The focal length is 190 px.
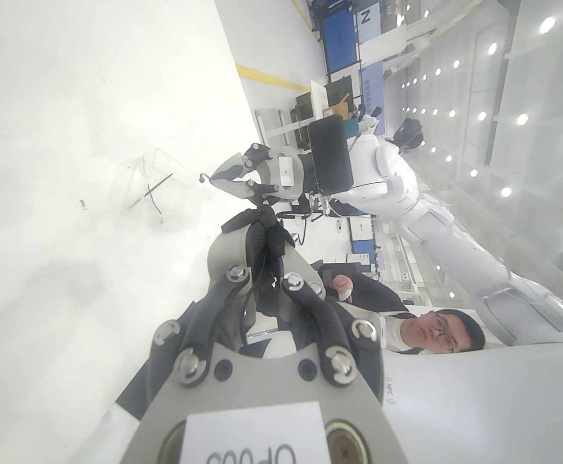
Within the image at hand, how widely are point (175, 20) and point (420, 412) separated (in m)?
0.769

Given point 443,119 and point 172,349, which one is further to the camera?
point 443,119

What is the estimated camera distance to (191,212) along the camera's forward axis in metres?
0.365

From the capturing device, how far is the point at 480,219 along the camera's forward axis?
14.051ft

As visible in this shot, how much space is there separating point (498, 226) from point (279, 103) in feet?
16.478

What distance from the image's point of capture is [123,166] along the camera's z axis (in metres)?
0.269

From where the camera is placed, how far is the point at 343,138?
17.2 cm

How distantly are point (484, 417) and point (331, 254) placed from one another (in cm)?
379.2

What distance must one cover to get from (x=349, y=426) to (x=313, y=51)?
5.976 metres

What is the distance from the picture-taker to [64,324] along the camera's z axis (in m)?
0.205

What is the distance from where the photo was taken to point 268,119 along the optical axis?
2276 millimetres

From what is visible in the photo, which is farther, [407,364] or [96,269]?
[407,364]

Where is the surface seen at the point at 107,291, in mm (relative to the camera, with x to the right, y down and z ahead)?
(-200, 75, 239)

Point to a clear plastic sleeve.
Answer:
(152, 185)

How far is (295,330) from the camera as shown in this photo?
90 mm

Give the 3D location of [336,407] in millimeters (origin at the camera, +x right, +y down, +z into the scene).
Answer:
(18, 47, 53)

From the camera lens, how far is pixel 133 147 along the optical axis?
0.925ft

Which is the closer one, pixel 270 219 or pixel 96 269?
pixel 270 219
